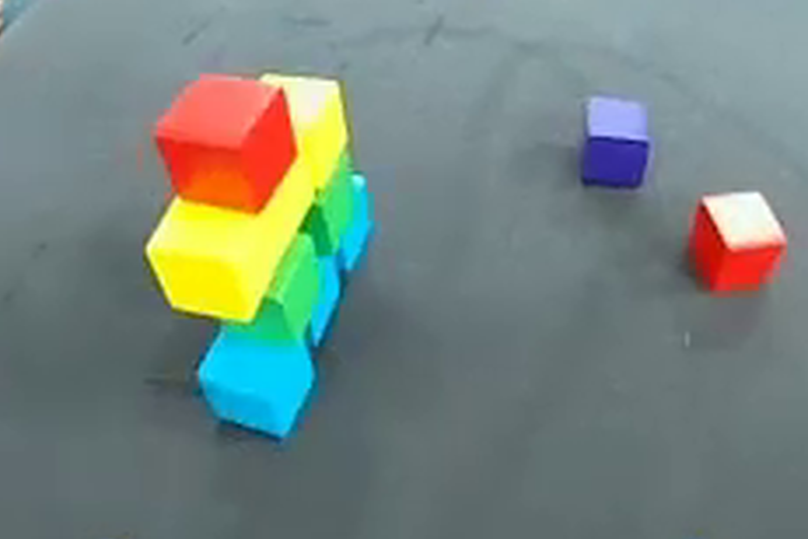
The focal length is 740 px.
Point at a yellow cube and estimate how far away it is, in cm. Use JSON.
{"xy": [215, 257], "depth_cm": 21.4}
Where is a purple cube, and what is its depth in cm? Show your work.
Pixel: (613, 162)
Endpoints: (612, 187), (620, 99)
Span in the image = sqrt((620 - 612)**2 + (187 - 99)**2) = 88 px
Physical span ~ 4.2 cm
Depth = focal length * physical span / span in the image = 740 * 4.2 / 88 = 35.3 cm
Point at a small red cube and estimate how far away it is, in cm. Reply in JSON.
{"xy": [736, 243], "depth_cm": 28.0}
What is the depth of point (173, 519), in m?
0.25
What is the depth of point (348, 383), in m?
0.29
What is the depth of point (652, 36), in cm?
42.5
